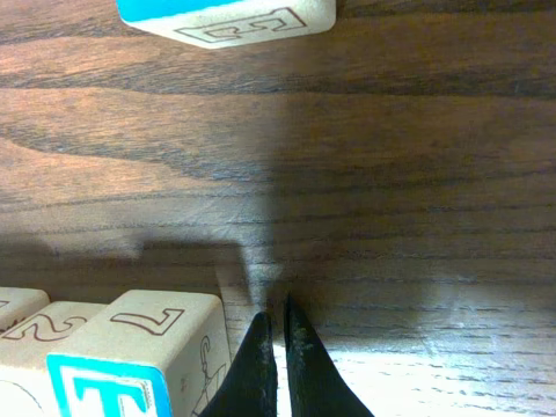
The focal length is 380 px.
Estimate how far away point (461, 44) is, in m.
0.07
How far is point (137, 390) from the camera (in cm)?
7.7
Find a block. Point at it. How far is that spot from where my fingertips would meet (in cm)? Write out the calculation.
Where the fingertips would meet: pixel (268, 344), depth ≈ 9.5 cm
Block: pixel (140, 365), depth ≈ 7.6 cm
Ahead = object depth - fingertip depth = 7.6 - 9.5 = -1.9 cm
Right of the fingertips ≈ -2.6 cm
Down from the fingertips ≈ -0.3 cm
Total distance = sqrt(ahead^2 + right^2 + down^2) = sqrt((-1.9)^2 + (-2.6)^2 + (-0.3)^2) = 3.2 cm
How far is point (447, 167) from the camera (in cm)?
7.8
